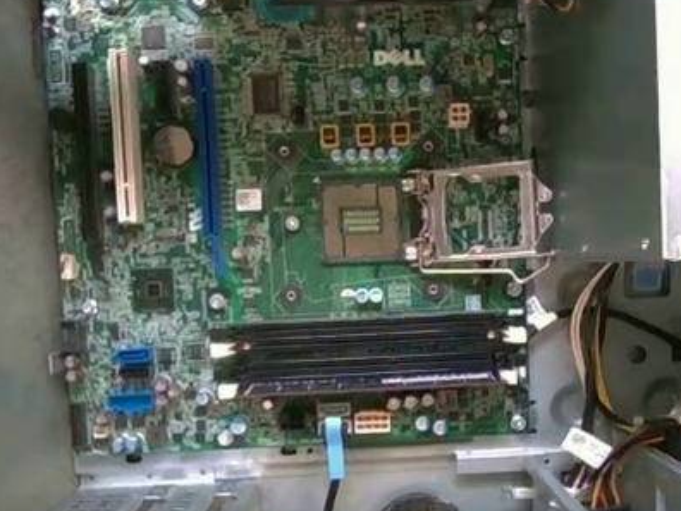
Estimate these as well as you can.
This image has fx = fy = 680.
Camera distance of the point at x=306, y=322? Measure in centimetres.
35.4 cm
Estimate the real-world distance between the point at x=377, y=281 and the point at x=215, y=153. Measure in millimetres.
106 mm
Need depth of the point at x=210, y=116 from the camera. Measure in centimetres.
35.6 cm
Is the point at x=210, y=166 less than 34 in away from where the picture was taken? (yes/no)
yes
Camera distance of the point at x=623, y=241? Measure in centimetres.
25.1 cm
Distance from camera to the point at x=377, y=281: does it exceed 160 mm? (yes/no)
yes
